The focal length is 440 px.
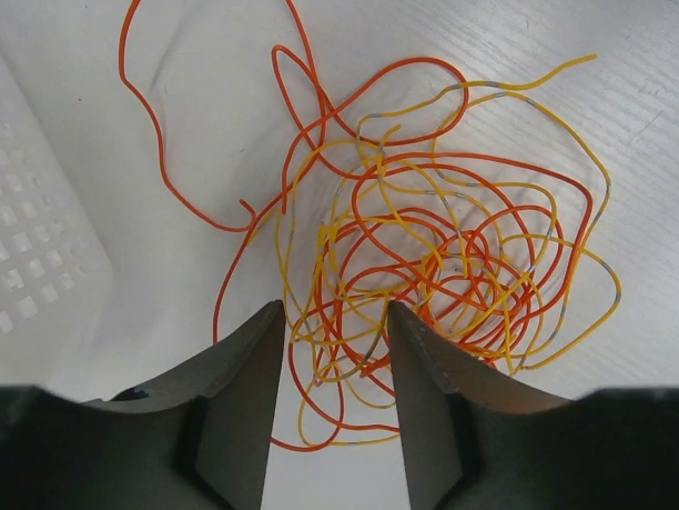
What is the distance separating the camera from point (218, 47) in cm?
18.2

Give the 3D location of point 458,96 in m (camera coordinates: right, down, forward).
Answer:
(0.047, -0.064, 0.177)

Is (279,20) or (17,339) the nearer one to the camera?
(17,339)

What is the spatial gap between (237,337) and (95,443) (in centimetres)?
6.4

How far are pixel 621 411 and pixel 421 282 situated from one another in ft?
0.56

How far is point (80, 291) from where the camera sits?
7.22 inches

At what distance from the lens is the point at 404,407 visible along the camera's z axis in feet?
0.41

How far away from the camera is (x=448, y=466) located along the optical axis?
7.4 cm

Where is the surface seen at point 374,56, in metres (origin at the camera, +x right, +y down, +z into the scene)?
(0.013, -0.079, 0.176)

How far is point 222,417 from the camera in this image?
0.258ft

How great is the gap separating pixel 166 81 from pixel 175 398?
16.3 centimetres

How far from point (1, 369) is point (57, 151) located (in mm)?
123

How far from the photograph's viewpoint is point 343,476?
0.27 metres

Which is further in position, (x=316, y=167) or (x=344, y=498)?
(x=344, y=498)

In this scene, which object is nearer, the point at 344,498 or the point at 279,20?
the point at 279,20

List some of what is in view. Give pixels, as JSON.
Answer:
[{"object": "cables", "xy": [448, 255]}]

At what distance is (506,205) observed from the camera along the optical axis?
186 millimetres

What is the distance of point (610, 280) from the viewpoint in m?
0.20
